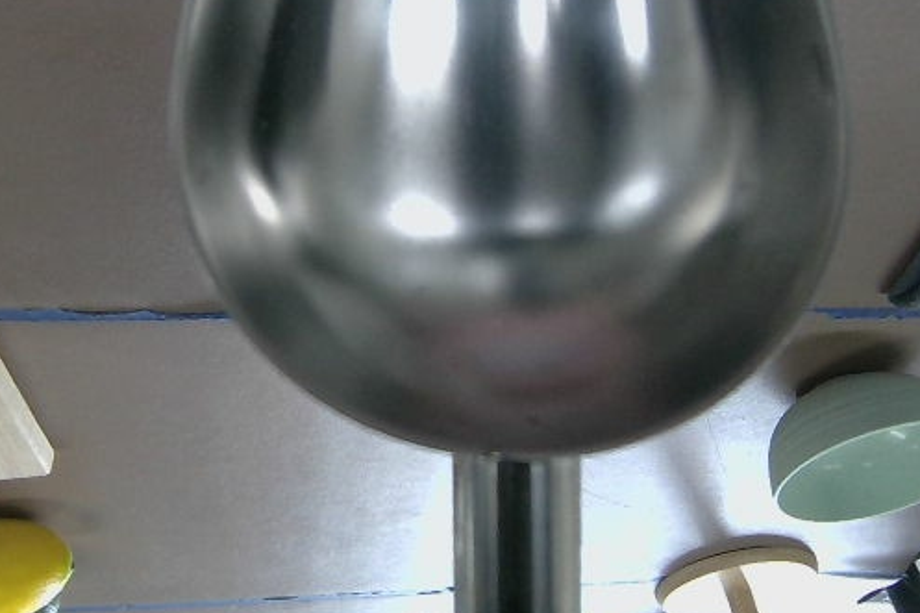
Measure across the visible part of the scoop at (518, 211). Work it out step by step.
True span: about 10.9 cm
Opposite edges: (189, 211), (839, 211)
Span in the image = 839 - 189 = 650 px
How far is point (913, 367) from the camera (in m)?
0.56
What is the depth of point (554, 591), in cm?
10.6
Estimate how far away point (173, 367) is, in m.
0.48
